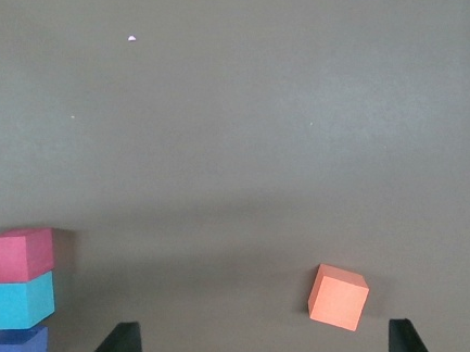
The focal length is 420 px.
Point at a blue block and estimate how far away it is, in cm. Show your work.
Pixel: (13, 305)
Edges: (16, 283), (20, 328)
Size in pixels = √((20 - 16)² + (328 - 283)²) = 45 px
Physical size ≈ 6.0 cm
Depth = focal length · physical size / size in pixels = 420 · 6.0 / 45 = 56.0 cm
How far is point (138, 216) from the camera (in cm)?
59.0
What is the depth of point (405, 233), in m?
0.59
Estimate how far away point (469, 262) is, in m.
0.59
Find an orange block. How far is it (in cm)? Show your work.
Pixel: (341, 290)
Edges: (330, 324), (346, 270)
Size in pixels = √((346 - 330)² + (324 - 270)²) = 56 px
Physical size ≈ 7.4 cm
Depth = focal length · physical size / size in pixels = 420 · 7.4 / 56 = 55.5 cm
